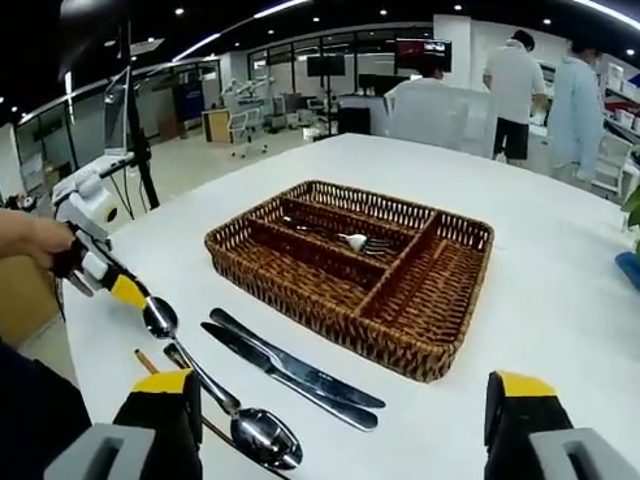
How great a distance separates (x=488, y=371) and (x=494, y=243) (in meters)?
0.257

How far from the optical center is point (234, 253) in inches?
16.35

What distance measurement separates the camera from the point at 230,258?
33.1 centimetres

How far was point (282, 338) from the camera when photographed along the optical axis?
0.281 meters

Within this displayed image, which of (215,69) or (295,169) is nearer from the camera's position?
(295,169)

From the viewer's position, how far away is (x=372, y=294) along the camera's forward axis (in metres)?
0.262

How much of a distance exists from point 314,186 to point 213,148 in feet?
14.852

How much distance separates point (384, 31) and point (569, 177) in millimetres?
4336

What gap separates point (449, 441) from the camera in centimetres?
16.4

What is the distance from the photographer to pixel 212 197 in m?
0.642

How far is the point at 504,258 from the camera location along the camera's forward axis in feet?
1.189

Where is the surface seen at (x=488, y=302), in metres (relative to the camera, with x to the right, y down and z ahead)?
(0.210, 0.077, 0.292)

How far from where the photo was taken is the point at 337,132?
13.364 feet

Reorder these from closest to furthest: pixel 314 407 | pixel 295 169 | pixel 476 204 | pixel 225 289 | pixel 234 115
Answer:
1. pixel 314 407
2. pixel 225 289
3. pixel 476 204
4. pixel 295 169
5. pixel 234 115

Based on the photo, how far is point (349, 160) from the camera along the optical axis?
0.813m

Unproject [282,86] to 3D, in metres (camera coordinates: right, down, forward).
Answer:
(-0.909, -3.560, 5.641)

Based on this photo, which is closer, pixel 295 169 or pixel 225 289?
pixel 225 289

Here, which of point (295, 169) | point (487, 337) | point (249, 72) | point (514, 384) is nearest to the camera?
point (514, 384)

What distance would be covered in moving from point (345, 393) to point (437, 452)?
100mm

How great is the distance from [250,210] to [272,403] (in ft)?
0.992

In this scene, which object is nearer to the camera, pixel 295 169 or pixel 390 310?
pixel 390 310

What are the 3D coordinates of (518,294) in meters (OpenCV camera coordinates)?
(0.265, 0.071, 0.294)

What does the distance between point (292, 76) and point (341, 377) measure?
21.241ft
